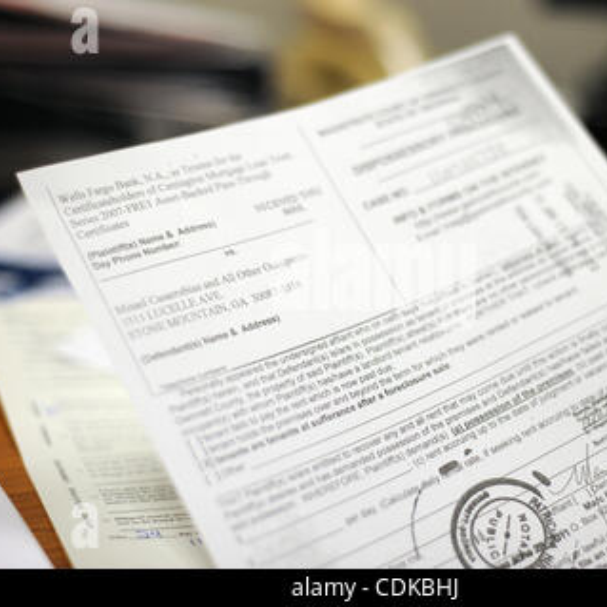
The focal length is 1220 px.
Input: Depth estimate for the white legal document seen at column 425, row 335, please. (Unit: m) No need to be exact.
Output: About 0.52 m.
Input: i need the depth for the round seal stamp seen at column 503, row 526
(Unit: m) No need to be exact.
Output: It's roughly 0.49 m from the lens.
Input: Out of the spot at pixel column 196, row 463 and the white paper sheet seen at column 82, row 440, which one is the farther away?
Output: The more distant is the white paper sheet seen at column 82, row 440.
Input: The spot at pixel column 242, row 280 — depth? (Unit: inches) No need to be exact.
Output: 20 in.
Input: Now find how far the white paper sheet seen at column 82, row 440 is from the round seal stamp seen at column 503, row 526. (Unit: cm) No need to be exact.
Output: About 20 cm, straight-line.
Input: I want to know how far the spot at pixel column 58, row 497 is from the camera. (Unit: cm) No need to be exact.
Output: Estimated at 52 cm.
